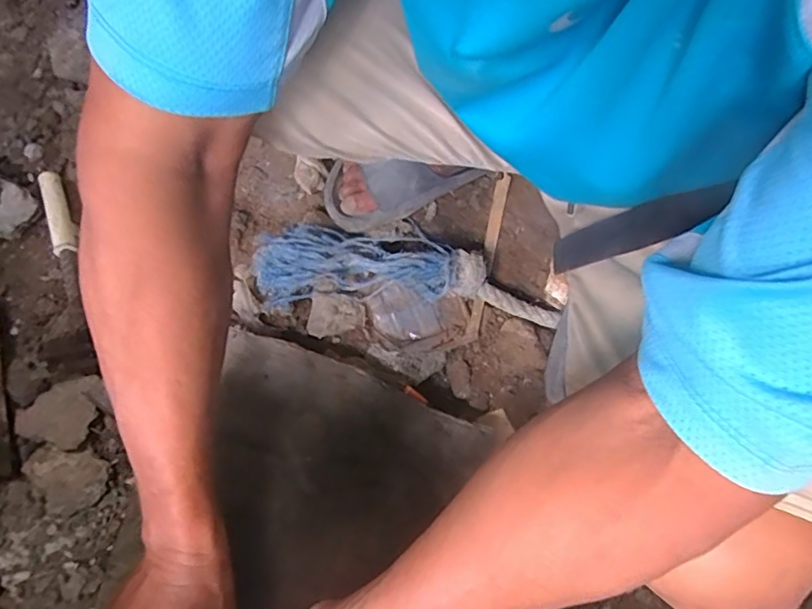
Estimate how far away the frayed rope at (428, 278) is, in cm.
69.7
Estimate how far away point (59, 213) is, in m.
0.713
